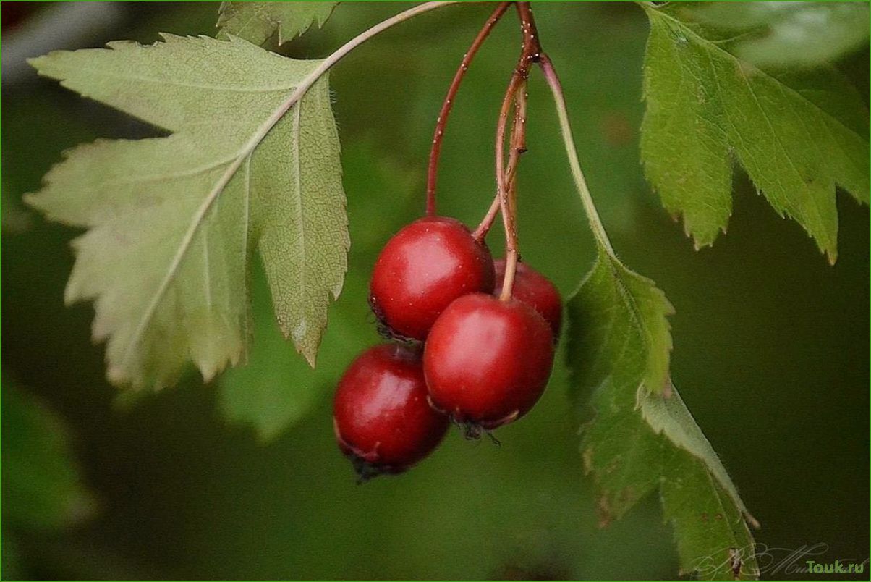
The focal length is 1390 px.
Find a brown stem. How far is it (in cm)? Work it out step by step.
Location: (512, 163)
Opposite edges: (481, 240), (524, 87)
Size in pixels = √((524 - 481)² + (240 - 87)²) = 159 px
True size ≈ 1.5 cm
Depth = focal length × true size / size in pixels = 1390 × 1.5 / 159 = 13.1 cm
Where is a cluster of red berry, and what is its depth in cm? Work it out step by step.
Location: (443, 347)
Opposite edges: (362, 478), (500, 260)
Size in pixels = √((500 - 362)² + (478 - 260)²) = 258 px
True size ≈ 2.3 cm
Depth = focal length × true size / size in pixels = 1390 × 2.3 / 258 = 12.4 cm
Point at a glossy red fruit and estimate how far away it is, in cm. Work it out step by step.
Location: (487, 360)
Opposite edges: (449, 414), (526, 304)
Size in pixels = √((526 - 449)² + (414 - 304)²) = 134 px
True size ≈ 1.2 cm
Depth = focal length × true size / size in pixels = 1390 × 1.2 / 134 = 12.4 cm
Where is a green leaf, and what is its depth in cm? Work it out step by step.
Location: (199, 202)
Opposite edges: (201, 38), (204, 377)
Size in pixels = √((204 - 201)² + (377 - 38)²) = 339 px
True size ≈ 3.2 cm
Depth = focal length × true size / size in pixels = 1390 × 3.2 / 339 = 13.1 cm
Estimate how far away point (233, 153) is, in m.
0.130
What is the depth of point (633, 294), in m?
0.131
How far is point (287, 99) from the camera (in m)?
0.135
